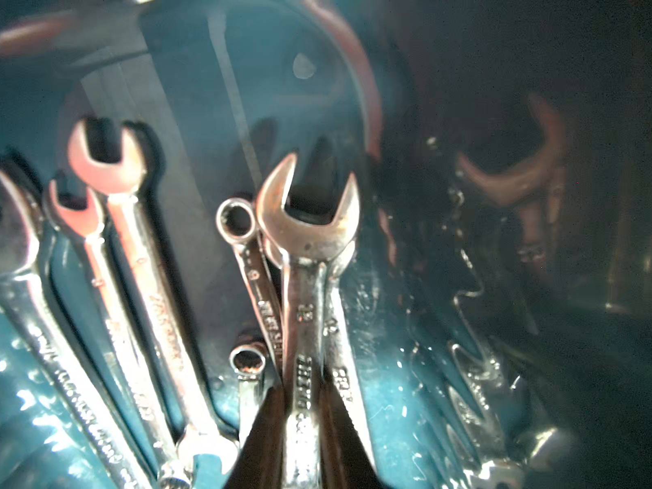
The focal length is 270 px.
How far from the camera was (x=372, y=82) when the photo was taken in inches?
2.77

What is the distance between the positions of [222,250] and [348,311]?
4.4 cm

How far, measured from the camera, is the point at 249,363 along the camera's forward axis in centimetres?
9.4

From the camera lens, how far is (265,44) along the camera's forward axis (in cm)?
6.5

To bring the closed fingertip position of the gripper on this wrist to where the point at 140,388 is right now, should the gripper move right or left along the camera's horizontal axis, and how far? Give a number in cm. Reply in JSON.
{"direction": "left", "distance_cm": 5.9}

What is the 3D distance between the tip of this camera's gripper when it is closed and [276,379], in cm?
1.1

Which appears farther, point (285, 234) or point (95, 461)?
point (95, 461)

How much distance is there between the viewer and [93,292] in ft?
0.27

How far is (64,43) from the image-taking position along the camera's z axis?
0.06m

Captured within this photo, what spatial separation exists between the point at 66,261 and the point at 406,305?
0.352ft

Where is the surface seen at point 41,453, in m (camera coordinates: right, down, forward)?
(-0.105, 0.073, 0.093)

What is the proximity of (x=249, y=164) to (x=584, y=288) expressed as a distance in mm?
111

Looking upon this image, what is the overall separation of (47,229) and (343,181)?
0.286 feet

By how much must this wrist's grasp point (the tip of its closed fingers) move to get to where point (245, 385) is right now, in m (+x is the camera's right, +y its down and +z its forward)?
(-0.021, -0.002, 0.002)

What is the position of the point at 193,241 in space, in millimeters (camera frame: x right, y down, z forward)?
(-40, -1, 79)

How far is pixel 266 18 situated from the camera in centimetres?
6.3

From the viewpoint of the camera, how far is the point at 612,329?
102 millimetres

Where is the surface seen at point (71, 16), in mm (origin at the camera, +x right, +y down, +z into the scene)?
(-60, -50, 59)

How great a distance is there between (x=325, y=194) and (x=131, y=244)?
59 mm

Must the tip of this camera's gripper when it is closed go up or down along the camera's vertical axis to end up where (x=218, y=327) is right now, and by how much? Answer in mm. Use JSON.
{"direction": "up", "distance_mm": 24}

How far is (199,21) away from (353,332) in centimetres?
9.2

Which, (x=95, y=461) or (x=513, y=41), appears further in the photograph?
(x=95, y=461)

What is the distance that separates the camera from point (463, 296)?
93mm

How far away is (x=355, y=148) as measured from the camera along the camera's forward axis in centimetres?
7.5
